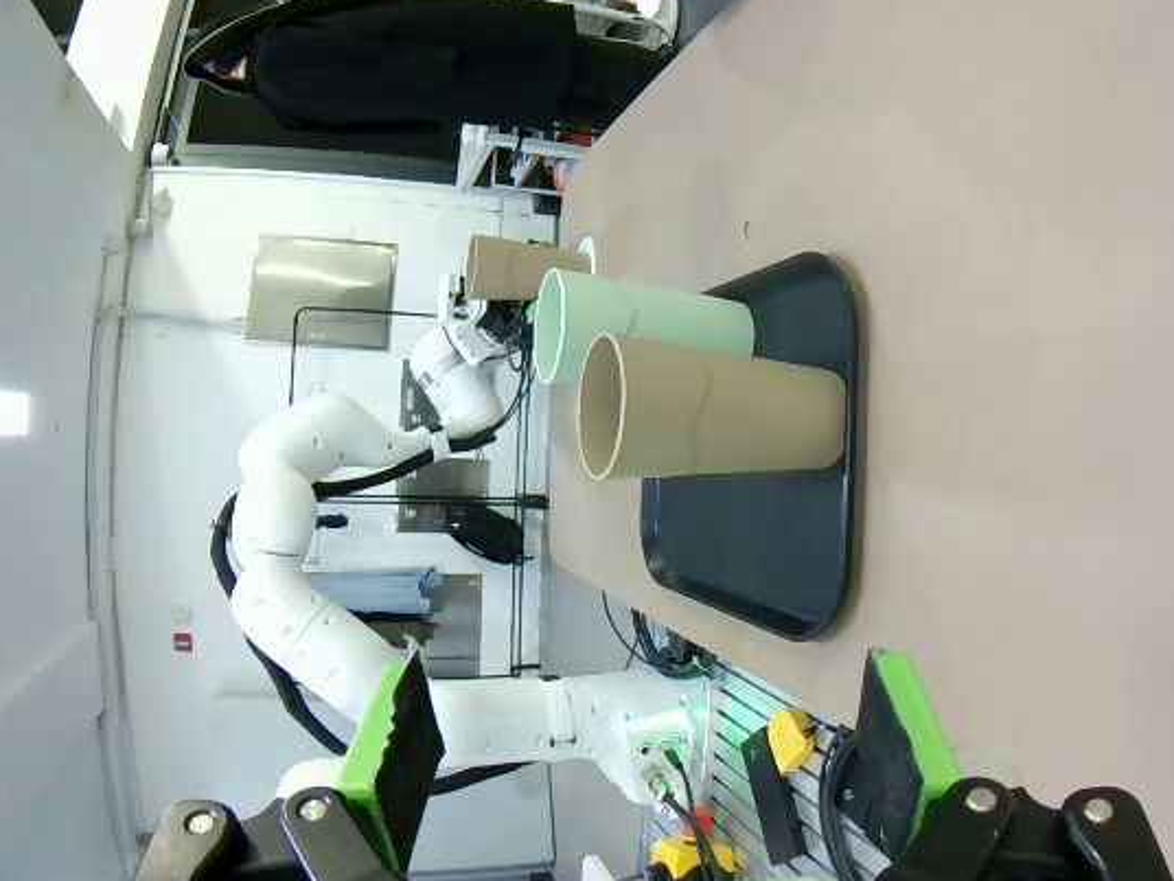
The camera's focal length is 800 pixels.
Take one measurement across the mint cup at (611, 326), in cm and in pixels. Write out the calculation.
Real size ≈ 16.8 cm
Endpoints: (535, 326), (752, 326)
Size in pixels = 752 − 535 = 217 px
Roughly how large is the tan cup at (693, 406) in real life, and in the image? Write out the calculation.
Real size ≈ 16.8 cm
Endpoints: (579, 406), (846, 406)
Size in pixels = 846 − 579 = 267 px
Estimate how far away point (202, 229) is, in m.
3.757
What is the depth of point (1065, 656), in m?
0.323
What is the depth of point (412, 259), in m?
4.159
